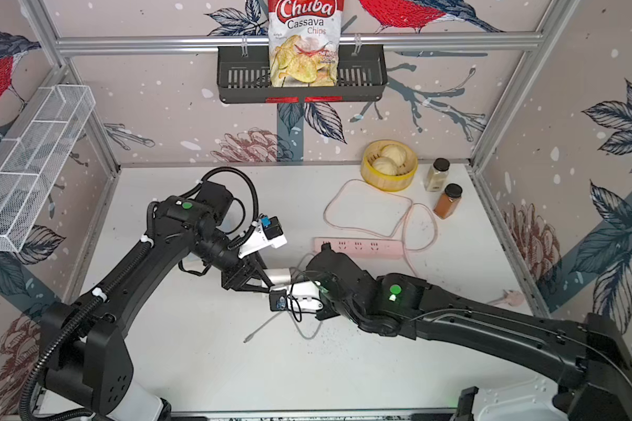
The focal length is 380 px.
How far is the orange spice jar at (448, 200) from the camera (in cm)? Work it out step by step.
Opposite edges: (439, 217), (458, 183)
Physical size ≈ 11.3 cm
Size in pixels = sqrt((458 - 439)^2 + (217 - 183)^2) = 39 px
Depth = focal length * physical size / size in pixels = 380 * 11.3 / 39 = 110.1 cm
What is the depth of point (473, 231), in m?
1.07
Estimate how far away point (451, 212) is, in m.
1.08
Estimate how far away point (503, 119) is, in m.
1.11
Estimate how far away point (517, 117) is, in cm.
109.0
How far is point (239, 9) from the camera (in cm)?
92.2
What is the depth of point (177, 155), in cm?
125.5
